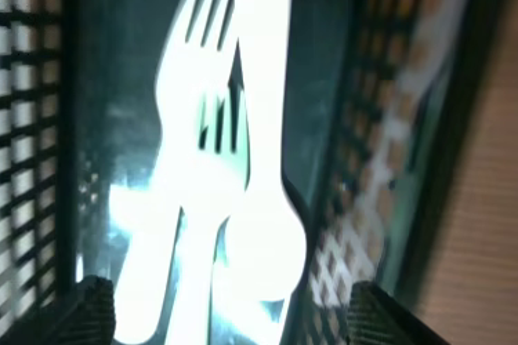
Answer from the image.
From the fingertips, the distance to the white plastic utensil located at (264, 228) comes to 0.093 m.
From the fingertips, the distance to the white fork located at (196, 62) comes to 0.103 m.
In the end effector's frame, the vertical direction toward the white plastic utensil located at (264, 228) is down.
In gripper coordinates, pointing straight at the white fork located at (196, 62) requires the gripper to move up.
